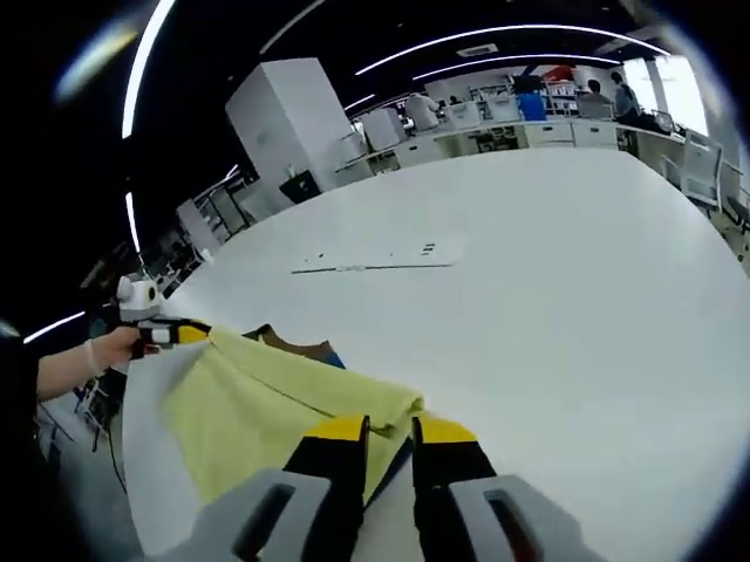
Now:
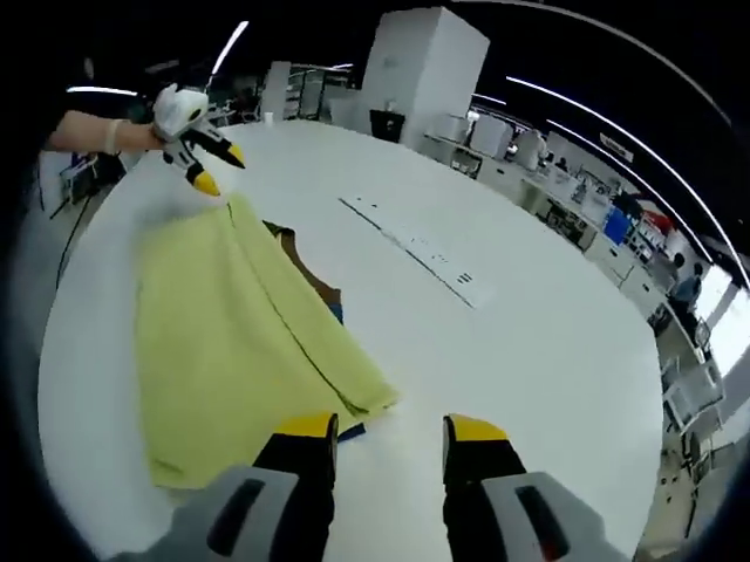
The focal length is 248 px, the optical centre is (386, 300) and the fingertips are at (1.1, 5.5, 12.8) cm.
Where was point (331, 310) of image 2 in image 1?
[326, 363]
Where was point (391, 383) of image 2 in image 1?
[403, 385]
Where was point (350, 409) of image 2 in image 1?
[380, 433]
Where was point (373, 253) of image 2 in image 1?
[342, 291]
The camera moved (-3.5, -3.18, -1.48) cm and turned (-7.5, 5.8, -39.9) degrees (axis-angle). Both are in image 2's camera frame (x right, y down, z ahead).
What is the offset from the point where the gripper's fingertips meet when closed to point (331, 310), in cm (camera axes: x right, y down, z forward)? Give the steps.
Match in image 1: (326, 363)
Lens distortion: small
Without the rotation = (326, 363) rotated by (7.5, -5.8, 39.9) degrees = (285, 271)
Disparity in x = 285 - 331 = -46 px
Pixels from centre = 285 - 386 = -101 px
Depth = (focal length * move right - pixels from centre * move ahead) / disparity = (248 * (-3.5) - (-101) * (-1.48)) / (-46) = (-868 - 149.48) / (-46) = -1017.48 / (-46) = 22.1 cm
Right of the camera ≈ -5.1 cm
Down from the camera ≈ 1.0 cm
Offset = (right, down, depth) - fingertips = (-5.1, 1.0, 22.1) - (1.1, 5.5, 12.8) = (-6.2, -4.5, 9.3) cm
Between the fingers? no
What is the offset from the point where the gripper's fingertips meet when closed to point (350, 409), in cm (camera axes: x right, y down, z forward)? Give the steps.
Match in image 1: (380, 433)
Lens distortion: too large to triangulate
Depth by eye ≈ 15.4 cm
Right of the camera ≈ -2.4 cm
Down from the camera ≈ 7.3 cm
Offset = (right, down, depth) - fingertips = (-2.4, 7.3, 15.4) - (1.1, 5.5, 12.8) = (-3.5, 1.8, 2.6) cm
Between the fingers? no
